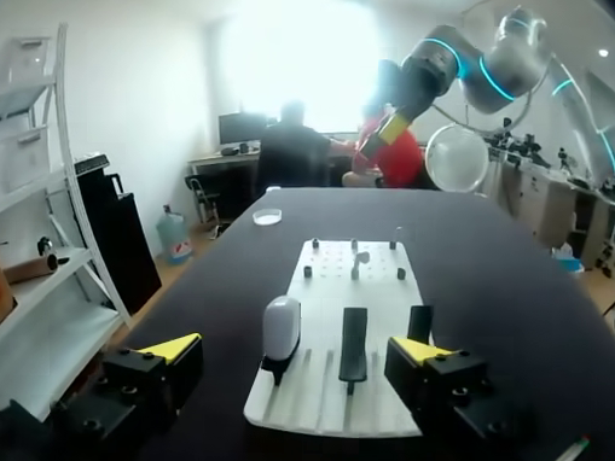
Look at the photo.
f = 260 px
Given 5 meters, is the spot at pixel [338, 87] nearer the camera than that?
yes
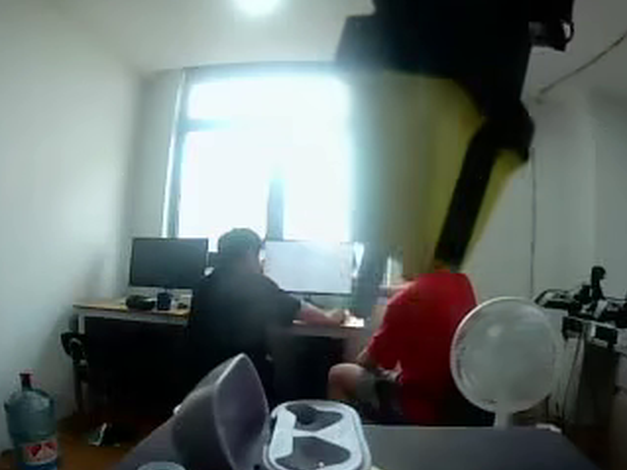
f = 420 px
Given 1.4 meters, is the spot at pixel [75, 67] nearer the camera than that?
no
